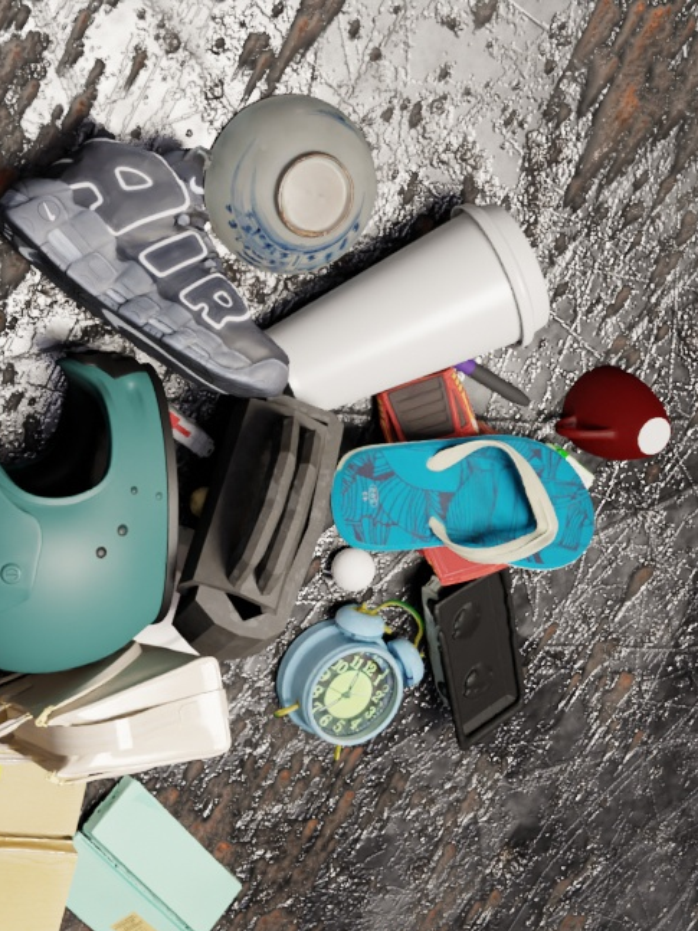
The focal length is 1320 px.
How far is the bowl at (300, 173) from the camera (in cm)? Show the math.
Edges: (290, 94), (290, 274)
Real size across the view ≈ 14.5 cm
Apparent size = 274 − 94 = 180 px
Depth = focal length × real size / apparent size = 1320 × 14.5 / 180 = 106.3 cm
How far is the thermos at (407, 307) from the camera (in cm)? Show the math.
Edges: (288, 364), (538, 262)
Real size across the view ≈ 22.7 cm
Apparent size = √((538 − 288)² + (364 − 262)²) = 270 px
Depth = focal length × real size / apparent size = 1320 × 22.7 / 270 = 111.0 cm
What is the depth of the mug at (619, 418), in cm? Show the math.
Edges: (554, 426), (671, 426)
Real size across the view ≈ 11.0 cm
Apparent size = 671 − 554 = 117 px
Depth = focal length × real size / apparent size = 1320 × 11.0 / 117 = 124.1 cm
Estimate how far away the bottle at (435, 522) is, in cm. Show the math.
Edges: (470, 422), (477, 564)
Real size across the view ≈ 13.3 cm
Apparent size = √((477 − 470)² + (564 − 422)²) = 142 px
Depth = focal length × real size / apparent size = 1320 × 13.3 / 142 = 123.6 cm
